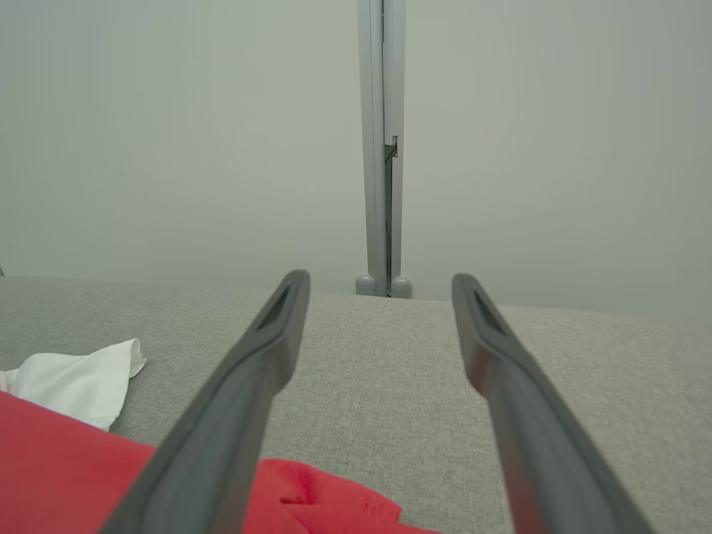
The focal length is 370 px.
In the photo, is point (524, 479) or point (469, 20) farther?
point (469, 20)

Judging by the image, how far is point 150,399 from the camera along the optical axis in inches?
10.68

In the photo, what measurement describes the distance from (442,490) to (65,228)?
0.963 m

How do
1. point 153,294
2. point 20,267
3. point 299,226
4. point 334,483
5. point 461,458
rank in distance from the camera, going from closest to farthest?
1. point 334,483
2. point 461,458
3. point 153,294
4. point 299,226
5. point 20,267

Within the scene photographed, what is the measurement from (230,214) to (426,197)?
37.6 cm

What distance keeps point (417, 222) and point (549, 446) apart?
592mm

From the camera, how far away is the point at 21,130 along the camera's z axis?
0.746 m

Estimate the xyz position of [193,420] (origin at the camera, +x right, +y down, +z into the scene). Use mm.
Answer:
(-28, 26, 63)

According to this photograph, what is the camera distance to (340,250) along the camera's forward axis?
0.695 m

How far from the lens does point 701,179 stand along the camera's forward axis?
49.2 centimetres

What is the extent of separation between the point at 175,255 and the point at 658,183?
89.7 centimetres

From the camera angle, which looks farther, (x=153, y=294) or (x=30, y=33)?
(x=30, y=33)

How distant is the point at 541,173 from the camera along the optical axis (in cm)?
54.8

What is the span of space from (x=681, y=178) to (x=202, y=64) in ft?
2.560

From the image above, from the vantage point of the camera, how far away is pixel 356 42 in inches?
21.15

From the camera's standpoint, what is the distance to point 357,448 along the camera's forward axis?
223 mm

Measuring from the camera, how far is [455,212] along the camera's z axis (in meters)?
0.611

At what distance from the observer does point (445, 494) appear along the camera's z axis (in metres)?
0.194

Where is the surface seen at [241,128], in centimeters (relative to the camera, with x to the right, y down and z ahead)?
(-19.7, -23.9, 63.7)

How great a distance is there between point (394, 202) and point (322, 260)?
187mm

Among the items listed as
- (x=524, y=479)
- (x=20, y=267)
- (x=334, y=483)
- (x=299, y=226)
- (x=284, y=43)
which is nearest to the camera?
(x=524, y=479)

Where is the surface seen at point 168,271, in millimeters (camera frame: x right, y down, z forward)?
(-406, 8, 817)
